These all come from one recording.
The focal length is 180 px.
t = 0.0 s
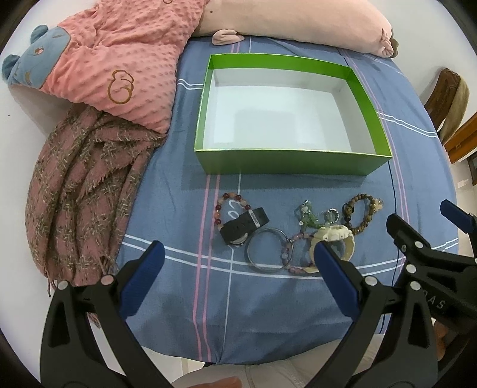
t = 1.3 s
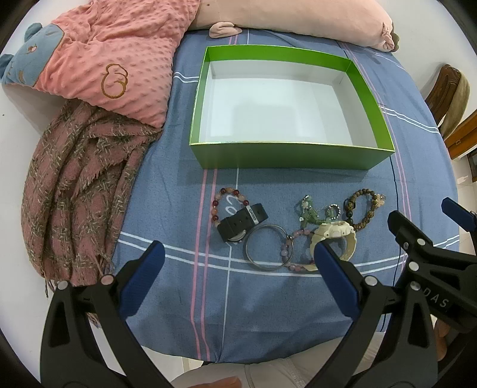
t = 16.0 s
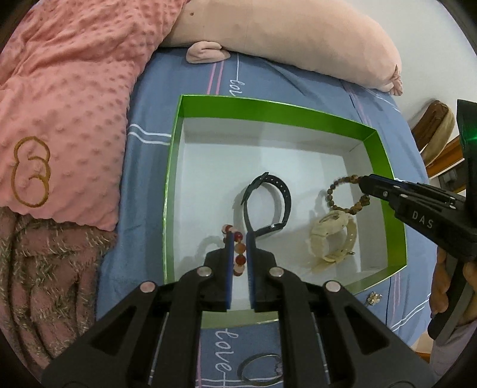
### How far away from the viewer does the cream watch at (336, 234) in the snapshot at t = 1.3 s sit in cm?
19.2

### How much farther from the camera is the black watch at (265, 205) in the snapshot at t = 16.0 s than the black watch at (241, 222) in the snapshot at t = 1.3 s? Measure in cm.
3.6

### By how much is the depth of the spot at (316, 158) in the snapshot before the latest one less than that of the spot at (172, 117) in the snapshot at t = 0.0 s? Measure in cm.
7.6

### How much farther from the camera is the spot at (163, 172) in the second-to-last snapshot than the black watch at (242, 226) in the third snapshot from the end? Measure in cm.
7.3

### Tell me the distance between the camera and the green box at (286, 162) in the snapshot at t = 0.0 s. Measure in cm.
23.0

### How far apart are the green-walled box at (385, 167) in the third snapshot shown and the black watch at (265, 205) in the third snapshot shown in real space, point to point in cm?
18.8

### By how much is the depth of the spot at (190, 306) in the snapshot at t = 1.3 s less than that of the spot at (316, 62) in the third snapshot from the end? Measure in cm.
4.9

